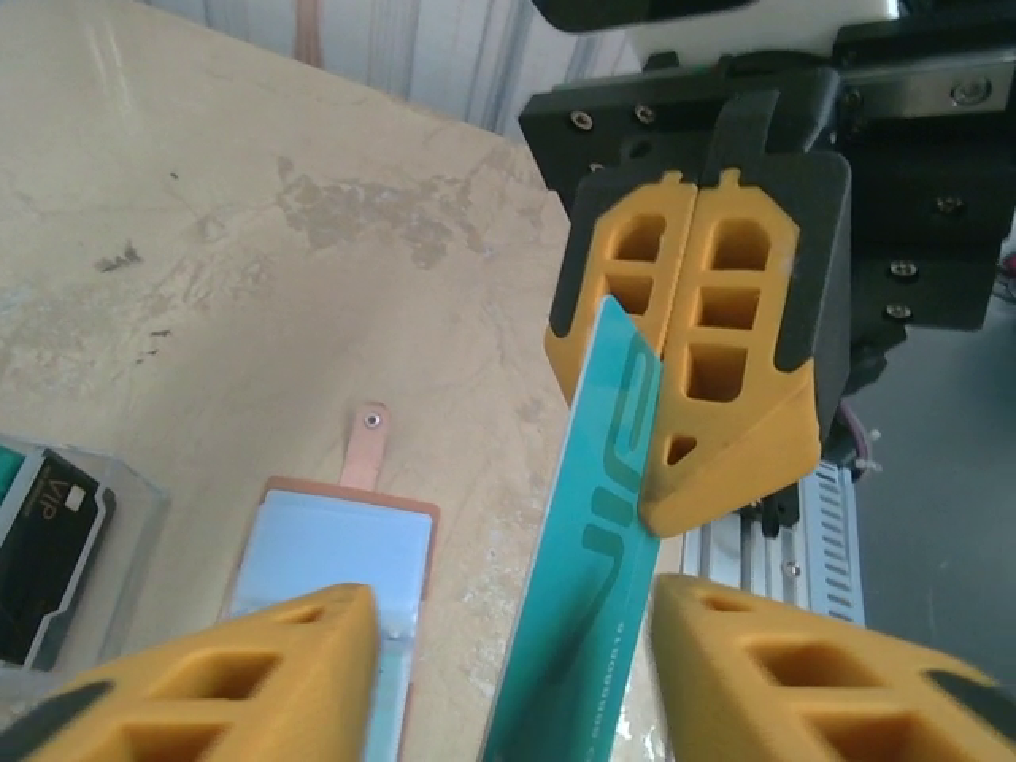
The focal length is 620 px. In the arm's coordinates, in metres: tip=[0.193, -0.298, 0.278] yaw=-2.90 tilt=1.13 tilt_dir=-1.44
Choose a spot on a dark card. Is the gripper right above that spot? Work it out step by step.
Dark card: pixel (48, 532)
Where the gripper would land: (506, 602)
Offset right in the image: about -0.170 m
Offset up in the image: about 0.088 m
Image right, in the arm's axes = (cos(yaw), sin(yaw)) = (cos(-2.90), sin(-2.90)) = (-0.971, -0.239)
Image up, in the arm's axes = (-sin(yaw), cos(yaw)) = (0.239, -0.971)
Move = offset right * image right + offset up * image up = -0.170 * (-0.971, -0.239) + 0.088 * (0.239, -0.971) = (0.186, -0.045) m
Target = tip + move = (0.193, -0.298) + (0.186, -0.045) = (0.379, -0.343) m
Length of the move = sqrt(0.186^2 + (-0.045)^2) = 0.191 m
Lined up (within 0.02 m)? 0.191 >= 0.02, so no
